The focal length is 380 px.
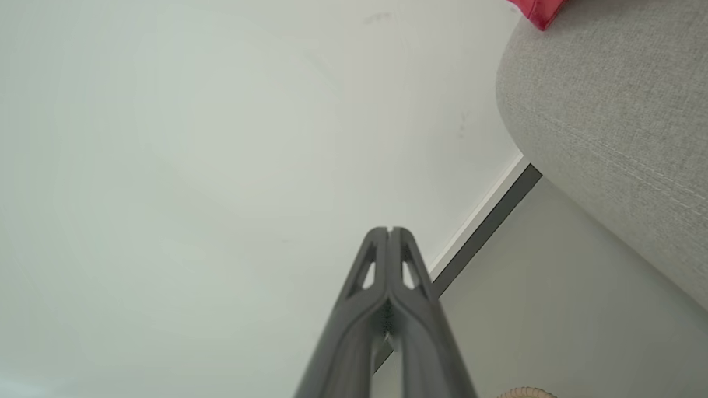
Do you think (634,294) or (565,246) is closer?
(634,294)

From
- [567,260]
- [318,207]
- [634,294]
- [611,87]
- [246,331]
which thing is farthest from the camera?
[246,331]

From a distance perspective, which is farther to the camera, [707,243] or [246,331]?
[246,331]

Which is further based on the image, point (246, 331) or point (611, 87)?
point (246, 331)

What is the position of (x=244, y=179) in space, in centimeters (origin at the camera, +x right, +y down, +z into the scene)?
(-19.5, -3.4, 70.0)

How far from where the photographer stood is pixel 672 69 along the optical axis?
0.192 meters

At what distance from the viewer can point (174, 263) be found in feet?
2.510

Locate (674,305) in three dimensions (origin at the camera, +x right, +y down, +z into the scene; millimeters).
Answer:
(406, 135, 429)

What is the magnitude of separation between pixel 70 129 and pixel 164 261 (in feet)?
0.905

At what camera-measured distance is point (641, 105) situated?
8.21 inches

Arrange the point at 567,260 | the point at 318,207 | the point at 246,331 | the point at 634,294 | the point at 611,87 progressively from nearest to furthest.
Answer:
the point at 611,87 → the point at 634,294 → the point at 567,260 → the point at 318,207 → the point at 246,331

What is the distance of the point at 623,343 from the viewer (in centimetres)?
46.6

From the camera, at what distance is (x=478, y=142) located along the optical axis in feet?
2.292

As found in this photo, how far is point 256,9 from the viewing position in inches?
23.00

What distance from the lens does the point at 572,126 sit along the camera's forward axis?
272 millimetres

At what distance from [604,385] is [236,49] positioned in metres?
0.720

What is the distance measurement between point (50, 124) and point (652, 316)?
36.63 inches

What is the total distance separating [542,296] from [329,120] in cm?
47.9

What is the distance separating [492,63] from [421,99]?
135 mm

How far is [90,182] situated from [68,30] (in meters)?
0.242

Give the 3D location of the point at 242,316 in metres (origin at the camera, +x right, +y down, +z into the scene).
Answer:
(-0.243, 0.256, 0.837)

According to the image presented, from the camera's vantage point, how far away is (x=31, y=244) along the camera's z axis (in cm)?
72.3

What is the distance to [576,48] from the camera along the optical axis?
0.277m
